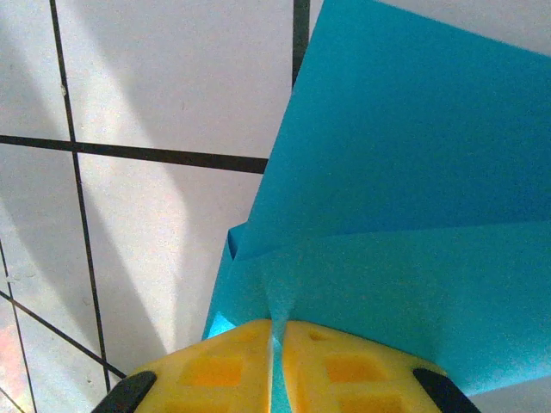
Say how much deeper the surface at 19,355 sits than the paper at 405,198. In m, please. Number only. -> 0.16
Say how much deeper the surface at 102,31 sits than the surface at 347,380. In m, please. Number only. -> 0.04
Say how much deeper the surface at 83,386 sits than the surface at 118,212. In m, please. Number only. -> 0.05
